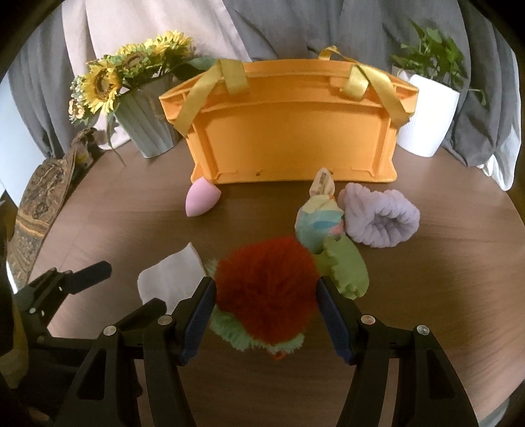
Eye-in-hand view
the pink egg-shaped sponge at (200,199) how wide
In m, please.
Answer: The pink egg-shaped sponge at (200,199) is roughly 0.049 m across.
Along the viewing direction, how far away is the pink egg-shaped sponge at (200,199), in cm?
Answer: From the lens, the pink egg-shaped sponge at (200,199) is about 22.5 cm away.
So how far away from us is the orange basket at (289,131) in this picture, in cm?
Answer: Seen from the camera, the orange basket at (289,131) lies at a depth of 20.5 cm.
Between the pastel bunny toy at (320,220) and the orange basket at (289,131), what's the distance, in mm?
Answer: The segment joining the pastel bunny toy at (320,220) and the orange basket at (289,131) has a length of 108 mm.
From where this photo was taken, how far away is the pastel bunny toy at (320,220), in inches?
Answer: Looking through the camera, the pastel bunny toy at (320,220) is about 6.6 in away.
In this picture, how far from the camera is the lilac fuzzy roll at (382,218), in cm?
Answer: The lilac fuzzy roll at (382,218) is at a depth of 16.4 cm.
